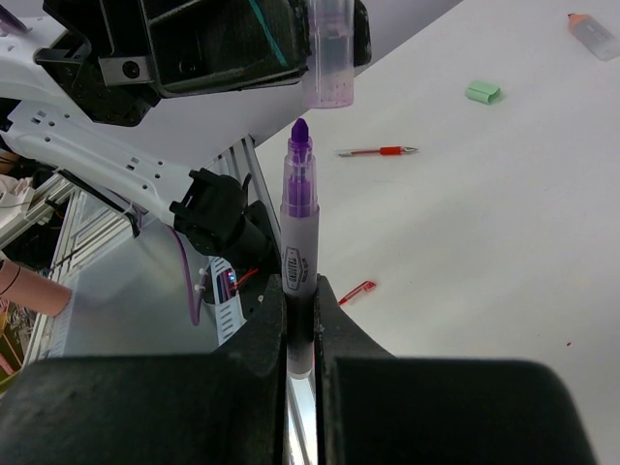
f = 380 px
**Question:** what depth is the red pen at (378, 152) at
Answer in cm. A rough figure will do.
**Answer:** about 54 centimetres

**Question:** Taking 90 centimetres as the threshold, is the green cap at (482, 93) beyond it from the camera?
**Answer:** no

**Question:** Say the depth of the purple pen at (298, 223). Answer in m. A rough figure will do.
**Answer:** about 0.10 metres

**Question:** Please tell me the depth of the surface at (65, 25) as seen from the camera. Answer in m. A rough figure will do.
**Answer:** about 0.22 metres

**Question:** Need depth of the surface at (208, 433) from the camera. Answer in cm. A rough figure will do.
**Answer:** about 3 centimetres

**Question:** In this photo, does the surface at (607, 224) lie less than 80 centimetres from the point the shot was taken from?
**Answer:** yes

